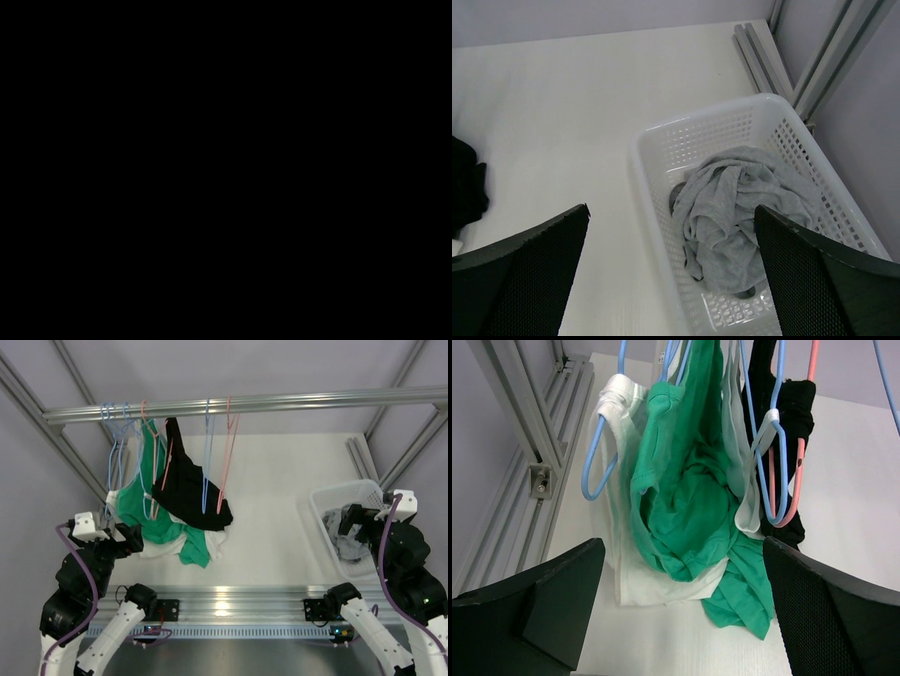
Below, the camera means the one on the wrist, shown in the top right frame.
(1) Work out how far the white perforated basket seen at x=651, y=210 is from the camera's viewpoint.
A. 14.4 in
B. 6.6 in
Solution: A. 14.4 in
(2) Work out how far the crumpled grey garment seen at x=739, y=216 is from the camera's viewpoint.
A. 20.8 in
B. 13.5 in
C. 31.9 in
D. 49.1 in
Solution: B. 13.5 in
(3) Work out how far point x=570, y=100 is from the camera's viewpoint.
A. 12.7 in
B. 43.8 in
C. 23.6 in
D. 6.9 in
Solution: C. 23.6 in
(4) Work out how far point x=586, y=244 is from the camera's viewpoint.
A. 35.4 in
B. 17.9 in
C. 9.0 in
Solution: B. 17.9 in
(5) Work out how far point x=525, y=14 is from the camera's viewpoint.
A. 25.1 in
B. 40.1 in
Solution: A. 25.1 in
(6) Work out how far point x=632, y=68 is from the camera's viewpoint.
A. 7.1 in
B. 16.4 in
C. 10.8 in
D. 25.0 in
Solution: D. 25.0 in
